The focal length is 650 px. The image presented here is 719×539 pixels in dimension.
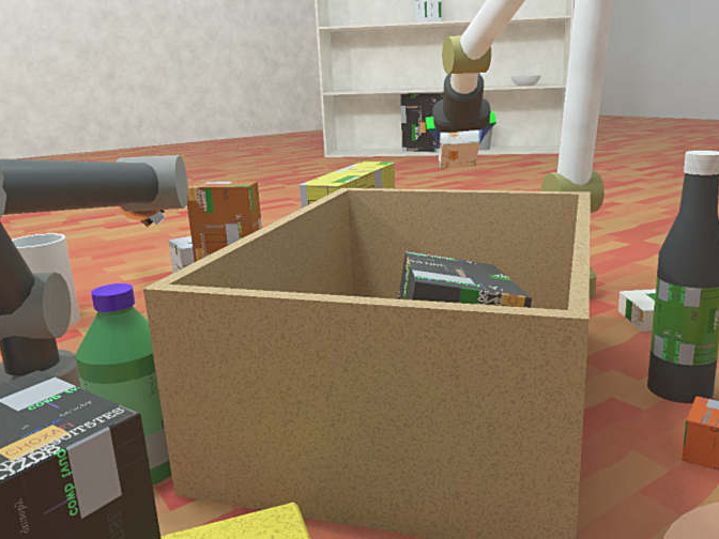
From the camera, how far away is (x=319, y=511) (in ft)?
1.560

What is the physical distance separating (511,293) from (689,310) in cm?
18.3

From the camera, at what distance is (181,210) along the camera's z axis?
5.324 feet

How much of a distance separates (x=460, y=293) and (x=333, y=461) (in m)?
0.164

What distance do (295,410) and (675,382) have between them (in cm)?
37.1

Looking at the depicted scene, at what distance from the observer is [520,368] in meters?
0.393

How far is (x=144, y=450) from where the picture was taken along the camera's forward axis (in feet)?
0.807

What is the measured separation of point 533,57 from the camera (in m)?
2.420

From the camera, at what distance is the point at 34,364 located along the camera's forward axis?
66.4 cm

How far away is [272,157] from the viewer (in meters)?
2.551

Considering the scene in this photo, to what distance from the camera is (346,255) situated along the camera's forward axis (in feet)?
2.690

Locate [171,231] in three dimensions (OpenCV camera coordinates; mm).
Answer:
(-395, -80, 1402)

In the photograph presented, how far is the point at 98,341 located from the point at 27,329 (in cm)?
18.8

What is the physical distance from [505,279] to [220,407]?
276mm

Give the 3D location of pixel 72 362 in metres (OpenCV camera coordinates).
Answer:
(-0.295, 0.095, 0.688)

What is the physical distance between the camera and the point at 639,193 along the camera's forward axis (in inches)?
61.87

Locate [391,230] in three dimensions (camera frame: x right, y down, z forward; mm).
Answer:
(40, -48, 810)
